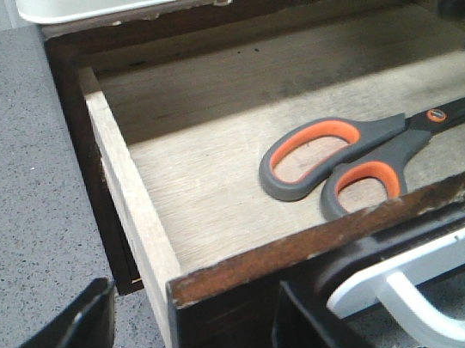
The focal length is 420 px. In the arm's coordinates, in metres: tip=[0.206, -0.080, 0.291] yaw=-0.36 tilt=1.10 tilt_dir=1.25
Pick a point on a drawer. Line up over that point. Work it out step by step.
Drawer: at (191, 90)
Spot straight below the gripper: (194, 309)
Error right in the image ≈ -0.006 m
Error up in the image ≈ 0.184 m
Image right, in the arm's axes = (cos(yaw), sin(yaw)) = (cos(-0.36), sin(-0.36)) = (0.936, -0.352)
Image up, in the arm's axes = (-sin(yaw), cos(yaw)) = (0.352, 0.936)
Move = error right × image right + error up × image up = -0.006 × (0.936, -0.352) + 0.184 × (0.352, 0.936) = (0.059, 0.174) m
Goal = tip + move = (0.206, -0.080) + (0.059, 0.174) = (0.265, 0.094) m
Length of the move = √(0.059² + 0.174²) = 0.184 m
Already lined up (within 0.02 m)? 0.184 ≥ 0.02, so no
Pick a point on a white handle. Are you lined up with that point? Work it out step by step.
White handle: at (445, 334)
Spot straight below the gripper: (194, 309)
Error right in the image ≈ 0.075 m
Error up in the image ≈ 0.002 m
Image right, in the arm's axes = (cos(yaw), sin(yaw)) = (cos(-0.36), sin(-0.36)) = (0.936, -0.352)
Image up, in the arm's axes = (-sin(yaw), cos(yaw)) = (0.352, 0.936)
Move = error right × image right + error up × image up = 0.075 × (0.936, -0.352) + 0.002 × (0.352, 0.936) = (0.071, -0.025) m
Goal = tip + move = (0.206, -0.080) + (0.071, -0.025) = (0.277, -0.105) m
Length of the move = √(0.071² + (-0.025)²) = 0.075 m
Lined up (within 0.02 m)? 0.075 ≥ 0.02, so no
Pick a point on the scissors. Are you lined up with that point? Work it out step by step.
Scissors: at (380, 148)
Spot straight below the gripper: (194, 309)
Error right in the image ≈ 0.104 m
Error up in the image ≈ 0.132 m
Image right, in the arm's axes = (cos(yaw), sin(yaw)) = (cos(-0.36), sin(-0.36)) = (0.936, -0.352)
Image up, in the arm's axes = (-sin(yaw), cos(yaw)) = (0.352, 0.936)
Move = error right × image right + error up × image up = 0.104 × (0.936, -0.352) + 0.132 × (0.352, 0.936) = (0.144, 0.087) m
Goal = tip + move = (0.206, -0.080) + (0.144, 0.087) = (0.350, 0.007) m
Length of the move = √(0.144² + 0.087²) = 0.168 m
Lined up (within 0.02 m)? 0.168 ≥ 0.02, so no
